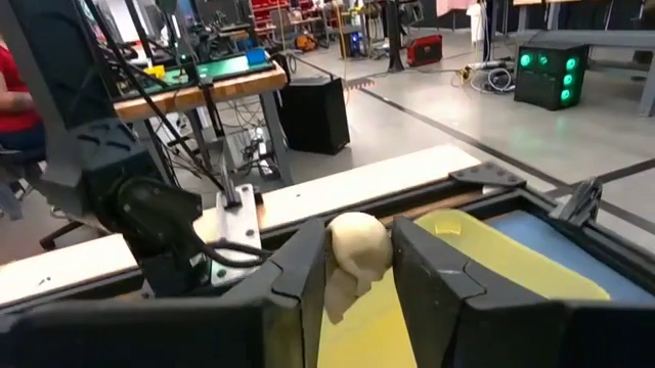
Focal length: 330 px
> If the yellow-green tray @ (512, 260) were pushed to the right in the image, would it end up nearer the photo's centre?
no
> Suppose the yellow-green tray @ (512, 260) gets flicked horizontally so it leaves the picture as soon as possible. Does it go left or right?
right
